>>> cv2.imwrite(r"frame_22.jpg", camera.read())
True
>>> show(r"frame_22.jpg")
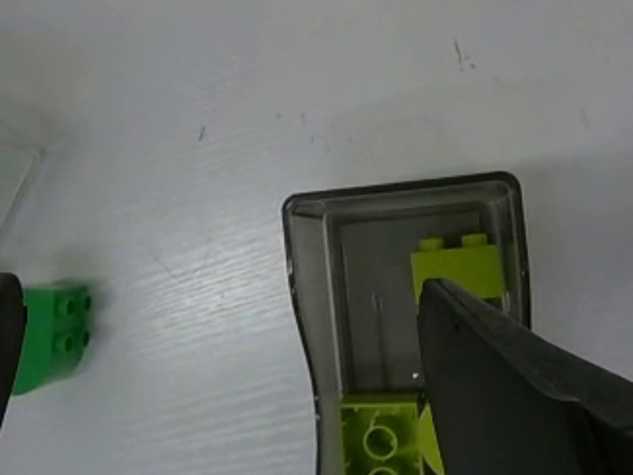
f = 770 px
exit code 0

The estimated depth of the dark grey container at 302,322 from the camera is 0.273 meters.
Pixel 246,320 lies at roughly 0.339 meters from the camera.
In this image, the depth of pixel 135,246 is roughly 0.347 meters.
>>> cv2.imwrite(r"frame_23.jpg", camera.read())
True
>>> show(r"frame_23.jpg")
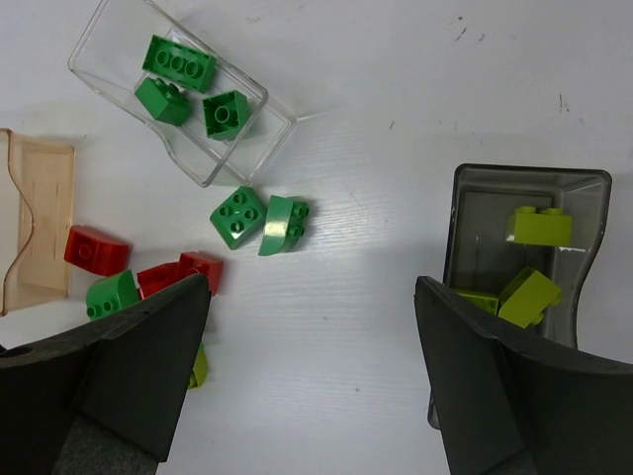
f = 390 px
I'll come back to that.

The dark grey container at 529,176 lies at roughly 0.234 meters from the camera.
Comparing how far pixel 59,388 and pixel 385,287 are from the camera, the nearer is pixel 59,388.
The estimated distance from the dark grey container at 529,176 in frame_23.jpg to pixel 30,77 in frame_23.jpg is 0.473 meters.
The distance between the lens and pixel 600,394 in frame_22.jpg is 0.092 meters.
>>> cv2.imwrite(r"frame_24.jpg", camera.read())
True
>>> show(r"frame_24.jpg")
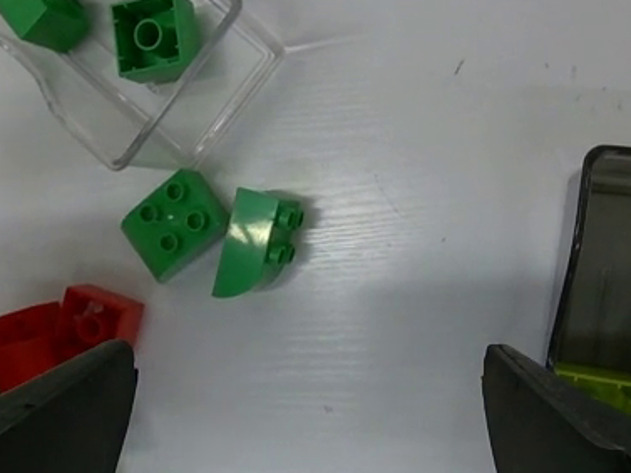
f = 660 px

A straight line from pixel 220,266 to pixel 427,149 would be 0.102 meters long.
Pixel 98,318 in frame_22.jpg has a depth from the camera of 0.351 meters.
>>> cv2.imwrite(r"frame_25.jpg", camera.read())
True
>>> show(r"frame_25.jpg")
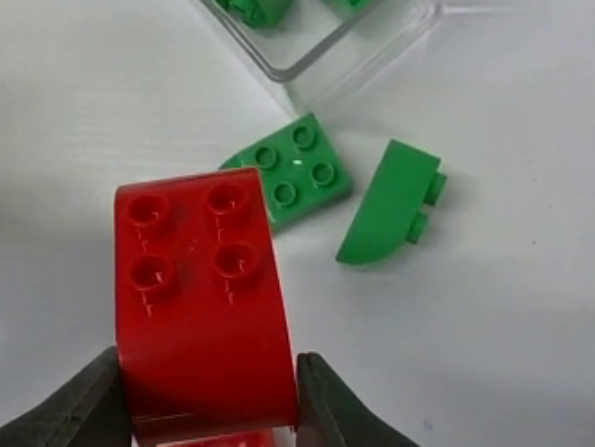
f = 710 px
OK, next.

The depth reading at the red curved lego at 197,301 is 0.131 meters.
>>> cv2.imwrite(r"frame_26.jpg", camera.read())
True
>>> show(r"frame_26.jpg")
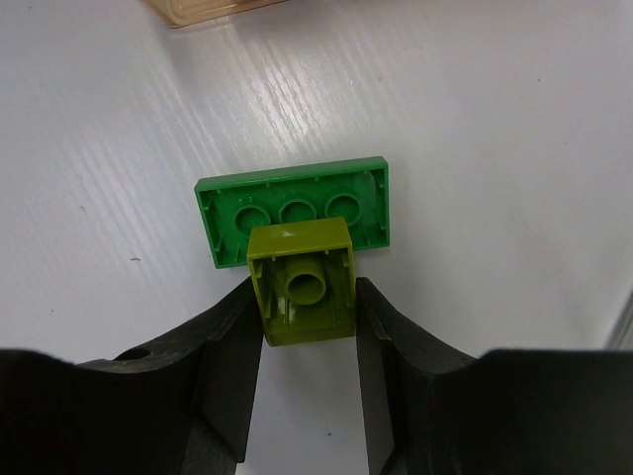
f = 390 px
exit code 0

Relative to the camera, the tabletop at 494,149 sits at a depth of 0.149 meters.
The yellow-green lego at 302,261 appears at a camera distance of 0.124 meters.
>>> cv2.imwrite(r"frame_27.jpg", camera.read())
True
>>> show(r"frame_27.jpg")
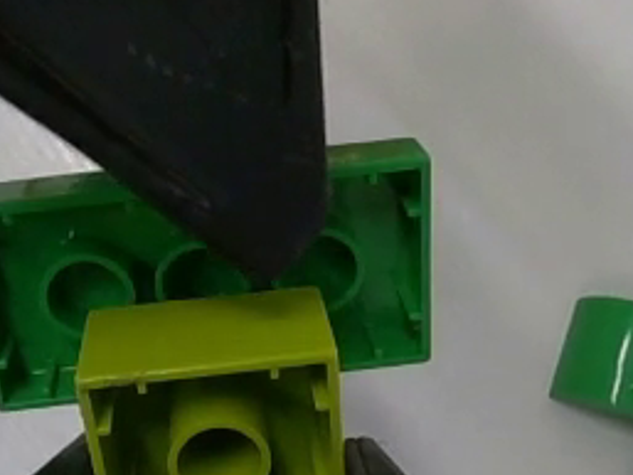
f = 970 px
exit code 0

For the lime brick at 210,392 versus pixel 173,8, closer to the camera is pixel 173,8.
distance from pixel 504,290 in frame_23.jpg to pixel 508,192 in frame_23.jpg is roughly 0.069 meters
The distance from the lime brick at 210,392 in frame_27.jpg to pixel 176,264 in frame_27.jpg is 0.020 meters.
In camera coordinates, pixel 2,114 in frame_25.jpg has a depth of 0.309 meters.
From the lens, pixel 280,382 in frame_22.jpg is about 0.337 meters away.
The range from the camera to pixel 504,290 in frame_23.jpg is 0.271 meters.
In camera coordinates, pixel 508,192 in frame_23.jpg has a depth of 0.275 meters.
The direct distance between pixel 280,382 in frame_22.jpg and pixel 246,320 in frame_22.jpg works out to 0.031 meters.
